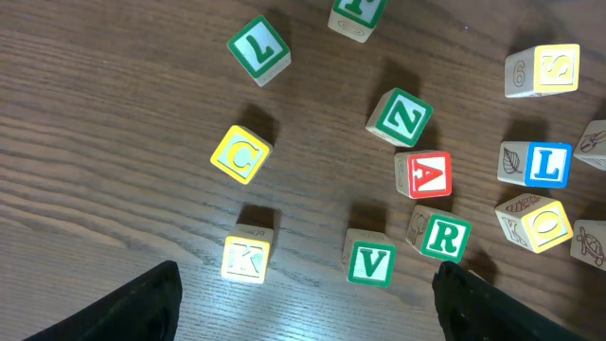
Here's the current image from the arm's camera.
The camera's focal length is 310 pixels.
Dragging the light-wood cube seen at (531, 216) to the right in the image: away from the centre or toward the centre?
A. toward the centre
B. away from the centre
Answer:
B.
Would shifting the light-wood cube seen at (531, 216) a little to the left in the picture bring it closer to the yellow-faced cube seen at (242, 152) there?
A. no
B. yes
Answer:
B.
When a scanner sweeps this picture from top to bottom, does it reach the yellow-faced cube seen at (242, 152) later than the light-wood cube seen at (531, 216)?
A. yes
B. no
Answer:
B.
